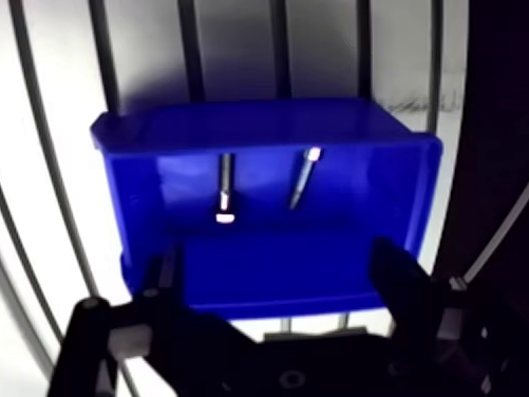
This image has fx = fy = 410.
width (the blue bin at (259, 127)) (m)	0.119
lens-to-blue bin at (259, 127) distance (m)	0.191
